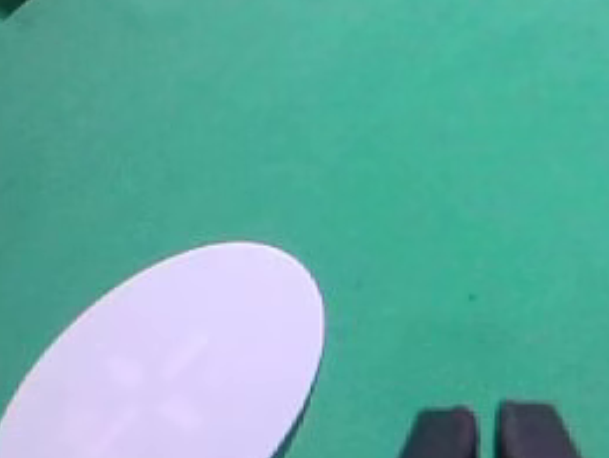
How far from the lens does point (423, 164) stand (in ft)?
1.180

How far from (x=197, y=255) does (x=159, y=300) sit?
1.9 cm

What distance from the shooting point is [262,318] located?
1.175 ft

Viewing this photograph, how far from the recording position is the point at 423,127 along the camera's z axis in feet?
1.220

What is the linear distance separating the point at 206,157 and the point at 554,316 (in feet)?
0.658

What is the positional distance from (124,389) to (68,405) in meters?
0.021

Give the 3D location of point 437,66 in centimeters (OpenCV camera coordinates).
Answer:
(4.5, -5.5, 38.8)

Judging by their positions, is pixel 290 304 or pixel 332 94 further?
pixel 332 94

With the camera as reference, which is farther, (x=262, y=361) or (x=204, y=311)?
(x=204, y=311)

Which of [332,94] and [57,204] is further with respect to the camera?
[57,204]

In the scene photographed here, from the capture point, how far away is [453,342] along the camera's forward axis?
0.303m

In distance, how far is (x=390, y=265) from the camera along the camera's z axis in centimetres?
33.9

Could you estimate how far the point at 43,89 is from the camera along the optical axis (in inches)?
23.66

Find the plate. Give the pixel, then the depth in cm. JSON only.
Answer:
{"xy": [152, 403], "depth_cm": 36.1}

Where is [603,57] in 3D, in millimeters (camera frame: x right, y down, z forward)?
(89, -51, 333)

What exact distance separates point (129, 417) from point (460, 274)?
0.114 m

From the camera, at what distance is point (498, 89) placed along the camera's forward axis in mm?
358

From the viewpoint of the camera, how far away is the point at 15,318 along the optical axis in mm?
468
